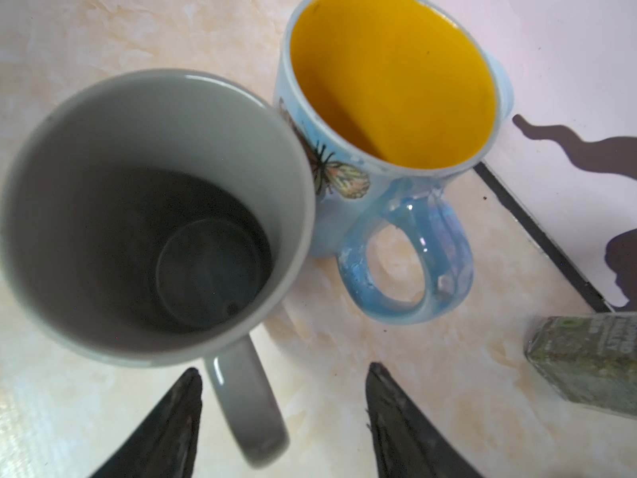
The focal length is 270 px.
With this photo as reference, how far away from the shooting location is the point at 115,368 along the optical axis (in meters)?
0.14

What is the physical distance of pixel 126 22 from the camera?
0.661 feet

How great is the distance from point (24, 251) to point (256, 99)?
0.237ft

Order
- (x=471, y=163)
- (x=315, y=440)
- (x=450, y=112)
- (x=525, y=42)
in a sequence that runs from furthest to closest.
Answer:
(x=525, y=42), (x=315, y=440), (x=450, y=112), (x=471, y=163)

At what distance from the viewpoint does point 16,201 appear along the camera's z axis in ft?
0.18

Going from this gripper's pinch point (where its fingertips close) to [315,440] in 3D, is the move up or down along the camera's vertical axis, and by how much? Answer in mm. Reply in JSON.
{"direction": "down", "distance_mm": 64}

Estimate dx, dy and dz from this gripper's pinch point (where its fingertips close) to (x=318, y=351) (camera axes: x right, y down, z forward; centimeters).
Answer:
(1.3, 2.1, 8.2)

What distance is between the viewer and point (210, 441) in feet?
0.48

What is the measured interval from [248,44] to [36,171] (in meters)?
0.23

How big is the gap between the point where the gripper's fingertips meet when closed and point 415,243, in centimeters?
6.7

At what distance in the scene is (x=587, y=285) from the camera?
0.899 feet

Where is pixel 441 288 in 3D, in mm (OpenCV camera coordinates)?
(42, 16, 102)

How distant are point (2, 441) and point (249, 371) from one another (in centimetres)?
16.3

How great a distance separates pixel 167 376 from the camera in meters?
0.15

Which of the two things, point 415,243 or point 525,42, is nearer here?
point 415,243

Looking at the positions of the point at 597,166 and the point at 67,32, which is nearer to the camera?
the point at 67,32

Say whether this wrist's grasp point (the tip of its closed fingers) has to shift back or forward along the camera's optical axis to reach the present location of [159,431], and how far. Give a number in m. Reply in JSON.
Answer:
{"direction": "back", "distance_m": 0.032}

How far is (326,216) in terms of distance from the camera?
12.5 cm

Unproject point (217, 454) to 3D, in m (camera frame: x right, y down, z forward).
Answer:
(-0.057, 0.112, 0.147)

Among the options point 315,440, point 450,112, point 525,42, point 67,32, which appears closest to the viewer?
point 450,112

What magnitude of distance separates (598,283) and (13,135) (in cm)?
47.9

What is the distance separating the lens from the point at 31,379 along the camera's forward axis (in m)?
0.13

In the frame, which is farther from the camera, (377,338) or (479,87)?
(377,338)

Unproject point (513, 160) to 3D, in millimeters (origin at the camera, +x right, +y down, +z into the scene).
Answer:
(177, -69, 272)

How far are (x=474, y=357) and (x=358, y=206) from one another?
0.529 feet

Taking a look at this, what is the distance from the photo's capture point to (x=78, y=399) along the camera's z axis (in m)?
0.13

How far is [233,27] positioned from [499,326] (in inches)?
12.58
